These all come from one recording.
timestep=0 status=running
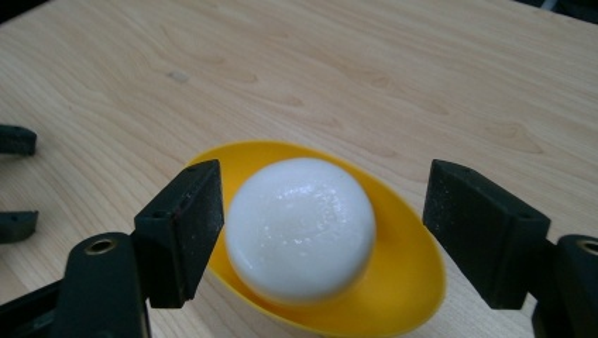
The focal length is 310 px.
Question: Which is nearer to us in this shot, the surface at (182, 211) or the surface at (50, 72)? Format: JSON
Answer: {"estimate": "surface at (182, 211)"}

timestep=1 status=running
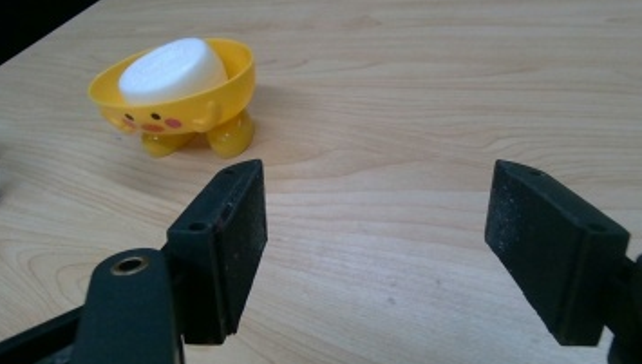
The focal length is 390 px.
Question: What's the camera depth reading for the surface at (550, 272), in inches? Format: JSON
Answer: {"estimate_in": 3.0}

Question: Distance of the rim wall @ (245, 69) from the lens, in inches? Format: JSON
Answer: {"estimate_in": 9.3}

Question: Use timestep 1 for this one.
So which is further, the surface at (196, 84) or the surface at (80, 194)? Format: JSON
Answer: {"estimate": "surface at (80, 194)"}

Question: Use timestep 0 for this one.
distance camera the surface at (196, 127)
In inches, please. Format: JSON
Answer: {"estimate_in": 9.4}

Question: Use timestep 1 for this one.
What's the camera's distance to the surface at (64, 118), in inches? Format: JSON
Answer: {"estimate_in": 15.1}

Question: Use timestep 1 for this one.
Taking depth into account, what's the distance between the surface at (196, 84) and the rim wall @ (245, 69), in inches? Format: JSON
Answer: {"estimate_in": 1.3}

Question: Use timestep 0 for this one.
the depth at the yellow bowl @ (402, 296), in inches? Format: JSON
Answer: {"estimate_in": 5.0}

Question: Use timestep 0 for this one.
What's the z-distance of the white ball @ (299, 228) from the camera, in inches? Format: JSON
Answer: {"estimate_in": 4.9}

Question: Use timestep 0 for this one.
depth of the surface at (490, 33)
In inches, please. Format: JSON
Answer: {"estimate_in": 11.1}

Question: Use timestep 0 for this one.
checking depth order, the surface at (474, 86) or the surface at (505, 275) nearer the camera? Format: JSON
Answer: {"estimate": "surface at (505, 275)"}

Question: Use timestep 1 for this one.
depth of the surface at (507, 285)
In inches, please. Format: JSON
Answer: {"estimate_in": 6.5}

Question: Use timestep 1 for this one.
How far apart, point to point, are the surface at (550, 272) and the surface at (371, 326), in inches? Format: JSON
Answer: {"estimate_in": 4.2}

